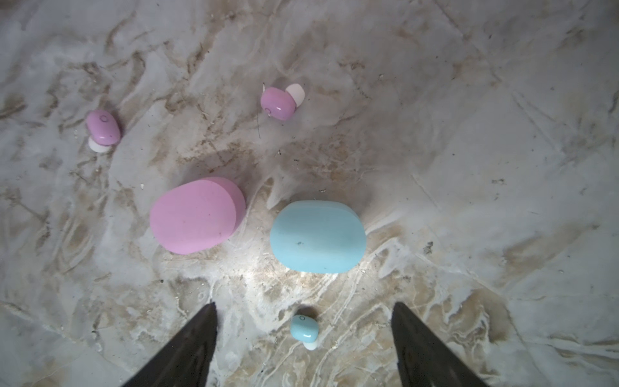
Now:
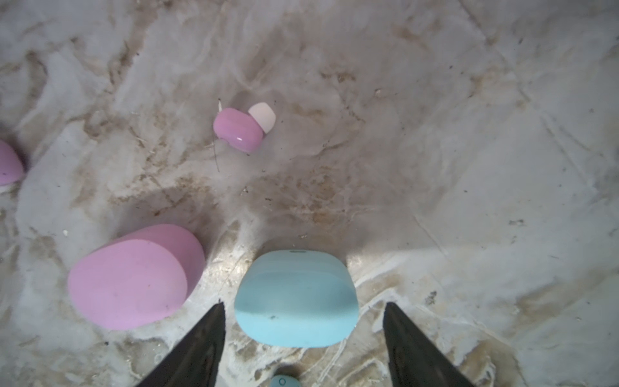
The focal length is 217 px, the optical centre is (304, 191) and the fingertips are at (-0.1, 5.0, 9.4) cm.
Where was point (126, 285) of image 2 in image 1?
[192, 215]
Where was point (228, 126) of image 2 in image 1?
[271, 99]
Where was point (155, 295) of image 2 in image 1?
[212, 223]
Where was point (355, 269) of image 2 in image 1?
[364, 220]
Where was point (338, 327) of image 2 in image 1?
[349, 256]
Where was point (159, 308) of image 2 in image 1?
[214, 234]
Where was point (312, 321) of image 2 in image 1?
[329, 249]
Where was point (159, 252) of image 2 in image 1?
[218, 189]
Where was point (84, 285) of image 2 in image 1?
[162, 214]
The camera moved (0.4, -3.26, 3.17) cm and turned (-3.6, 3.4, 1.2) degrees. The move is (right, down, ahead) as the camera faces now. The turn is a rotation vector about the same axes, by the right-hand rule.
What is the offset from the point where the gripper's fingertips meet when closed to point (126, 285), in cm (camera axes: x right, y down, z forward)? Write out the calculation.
Same point in image 1: (192, 215)
Lens distortion: small
Corrected for the turn = (192, 215) rotated by (3.6, -3.4, -1.2) degrees = (176, 204)
Disparity in y = 204 - 285 = -81 px
Pixels from centre = 204 - 191 = 13 px
Depth = (focal length * move down - pixels from centre * move ahead) / disparity = (217 * (-3.26) - 13 * 3.17) / (-81) = (-707.42 - 41.21) / (-81) = -748.63 / (-81) = 9.2 cm
Right of the camera ≈ -7.6 cm
Down from the camera ≈ 3.8 cm
Offset = (right, down, depth) - fingertips = (-7.6, 3.8, 9.2) - (-0.1, 5.0, 9.4) = (-7.5, -1.2, -0.2) cm
Between the fingers? no
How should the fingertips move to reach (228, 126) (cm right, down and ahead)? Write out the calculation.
Same point in image 1: (271, 99)
Lens distortion: small, but non-square pixels can throw off triangulation
Estimated depth ≈ 9.2 cm
Right of the camera ≈ -3.2 cm
Down from the camera ≈ -2.6 cm
Offset = (right, down, depth) - fingertips = (-3.2, -2.6, 9.2) - (-0.1, 5.0, 9.4) = (-3.1, -7.6, -0.2) cm
Between the fingers? no
